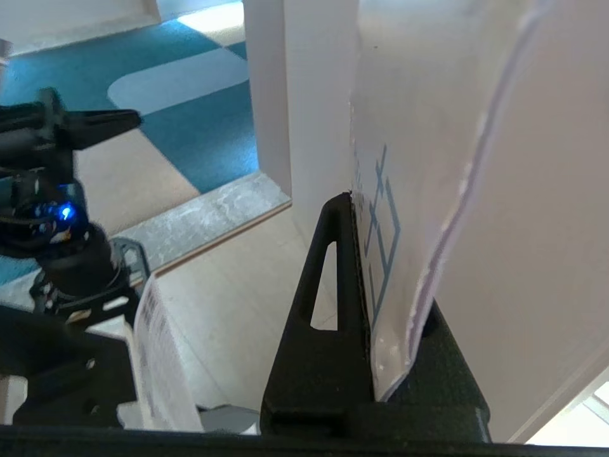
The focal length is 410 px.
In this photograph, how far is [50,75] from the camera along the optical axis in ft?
7.369

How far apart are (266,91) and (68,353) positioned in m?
1.131

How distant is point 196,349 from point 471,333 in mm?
760

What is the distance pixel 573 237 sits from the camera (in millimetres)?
364

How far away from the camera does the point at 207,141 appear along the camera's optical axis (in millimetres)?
1764

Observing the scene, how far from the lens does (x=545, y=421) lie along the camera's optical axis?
473mm

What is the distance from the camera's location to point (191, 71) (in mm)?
2249

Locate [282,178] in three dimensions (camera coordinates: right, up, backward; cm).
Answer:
(-7.7, 17.6, -144.0)

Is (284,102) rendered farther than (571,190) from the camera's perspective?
Yes

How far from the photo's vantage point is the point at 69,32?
8.431 ft

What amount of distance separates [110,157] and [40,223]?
4.550 ft

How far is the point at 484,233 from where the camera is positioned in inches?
18.93

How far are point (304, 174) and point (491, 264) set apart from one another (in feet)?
2.398

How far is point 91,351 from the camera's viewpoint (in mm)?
245

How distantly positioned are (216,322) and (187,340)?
89 mm

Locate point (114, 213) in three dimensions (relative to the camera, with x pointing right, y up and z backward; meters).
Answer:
(-0.671, 0.052, -1.462)

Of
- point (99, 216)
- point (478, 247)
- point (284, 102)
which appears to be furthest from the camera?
point (99, 216)

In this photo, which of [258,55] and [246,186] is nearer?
[258,55]

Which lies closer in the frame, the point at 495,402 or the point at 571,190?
the point at 571,190

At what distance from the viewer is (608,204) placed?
32.3 cm

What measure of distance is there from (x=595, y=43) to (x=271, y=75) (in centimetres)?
97.3

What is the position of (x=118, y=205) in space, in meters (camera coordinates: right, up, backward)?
(-0.668, 0.083, -1.489)

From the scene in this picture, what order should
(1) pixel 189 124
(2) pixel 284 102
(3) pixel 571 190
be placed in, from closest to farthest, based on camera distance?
(3) pixel 571 190
(2) pixel 284 102
(1) pixel 189 124
